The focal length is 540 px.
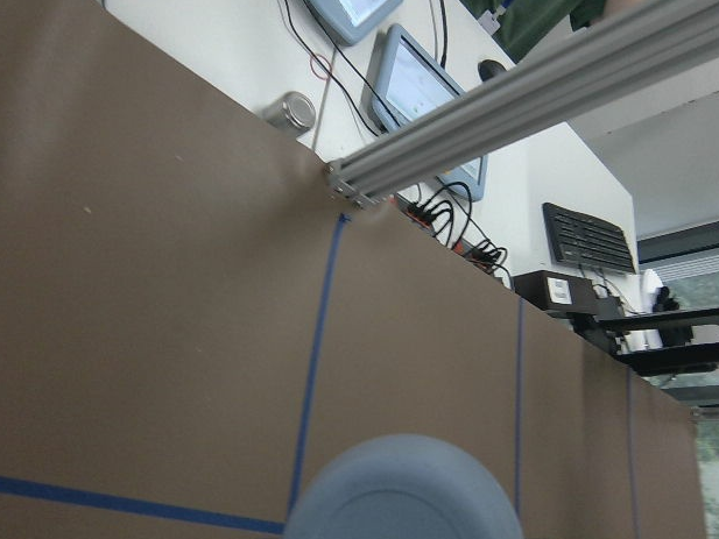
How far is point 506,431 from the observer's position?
80.0 cm

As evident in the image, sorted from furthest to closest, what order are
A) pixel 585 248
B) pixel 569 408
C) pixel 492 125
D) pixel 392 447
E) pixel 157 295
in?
pixel 585 248
pixel 569 408
pixel 492 125
pixel 157 295
pixel 392 447

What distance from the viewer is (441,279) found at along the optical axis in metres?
0.768

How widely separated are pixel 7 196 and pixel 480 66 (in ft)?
3.456

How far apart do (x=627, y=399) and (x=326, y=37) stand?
3.002 ft

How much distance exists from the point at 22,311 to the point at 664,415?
1.296 metres

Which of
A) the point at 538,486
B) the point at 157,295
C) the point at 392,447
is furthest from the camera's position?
the point at 538,486

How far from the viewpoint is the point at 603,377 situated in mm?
1061

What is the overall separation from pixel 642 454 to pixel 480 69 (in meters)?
0.897

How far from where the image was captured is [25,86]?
1.438 ft

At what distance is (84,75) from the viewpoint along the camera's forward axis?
0.474 meters

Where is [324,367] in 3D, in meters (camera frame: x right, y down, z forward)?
(-0.038, 0.107, 0.593)

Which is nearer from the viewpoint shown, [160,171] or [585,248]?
[160,171]

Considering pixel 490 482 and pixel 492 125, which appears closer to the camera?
pixel 490 482

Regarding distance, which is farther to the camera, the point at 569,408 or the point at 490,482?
the point at 569,408

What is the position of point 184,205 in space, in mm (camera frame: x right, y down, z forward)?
(-166, -61, 516)

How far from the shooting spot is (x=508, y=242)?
1108 millimetres

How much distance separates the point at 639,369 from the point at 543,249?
0.348 meters

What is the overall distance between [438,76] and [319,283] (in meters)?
0.617

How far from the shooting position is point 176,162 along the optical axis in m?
0.519

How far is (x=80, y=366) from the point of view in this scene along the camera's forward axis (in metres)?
0.427

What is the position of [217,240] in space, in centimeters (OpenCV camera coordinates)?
(-14.0, -2.9, 53.3)

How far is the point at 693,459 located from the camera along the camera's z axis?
130.2 centimetres
